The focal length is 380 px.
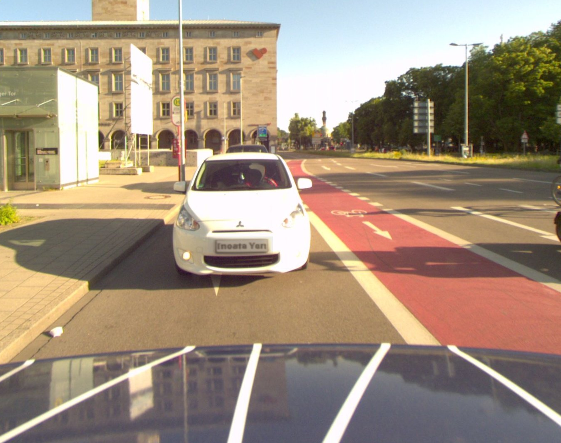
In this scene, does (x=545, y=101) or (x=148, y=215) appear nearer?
(x=148, y=215)

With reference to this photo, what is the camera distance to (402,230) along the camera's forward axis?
7516mm

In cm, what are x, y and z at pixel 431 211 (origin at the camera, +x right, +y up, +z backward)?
(355, 31, -936)

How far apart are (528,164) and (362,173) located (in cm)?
841

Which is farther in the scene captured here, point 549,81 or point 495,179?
point 549,81

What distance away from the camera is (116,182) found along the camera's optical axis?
16701 millimetres

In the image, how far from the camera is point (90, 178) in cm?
1508

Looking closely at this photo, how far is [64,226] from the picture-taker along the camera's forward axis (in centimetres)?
774

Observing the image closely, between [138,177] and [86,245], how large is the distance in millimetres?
13730

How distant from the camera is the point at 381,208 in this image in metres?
10.00

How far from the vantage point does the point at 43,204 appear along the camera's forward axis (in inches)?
403

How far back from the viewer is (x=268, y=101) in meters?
55.3

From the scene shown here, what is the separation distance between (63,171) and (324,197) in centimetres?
900

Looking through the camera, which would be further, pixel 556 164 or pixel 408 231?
pixel 556 164

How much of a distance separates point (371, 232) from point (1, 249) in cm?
631

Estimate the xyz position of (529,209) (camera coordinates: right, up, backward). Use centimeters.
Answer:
(583, 36, -938)

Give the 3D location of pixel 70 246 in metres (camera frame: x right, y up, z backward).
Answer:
(-3.48, -0.39, -6.20)

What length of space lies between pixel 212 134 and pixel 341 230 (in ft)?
179

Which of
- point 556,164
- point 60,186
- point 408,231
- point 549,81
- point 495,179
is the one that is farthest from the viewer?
point 549,81

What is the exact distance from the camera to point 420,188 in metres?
13.7

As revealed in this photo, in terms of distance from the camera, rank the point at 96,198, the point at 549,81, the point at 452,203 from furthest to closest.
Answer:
the point at 549,81 > the point at 96,198 > the point at 452,203

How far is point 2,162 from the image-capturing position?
40.1 ft

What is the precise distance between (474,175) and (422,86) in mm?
65373
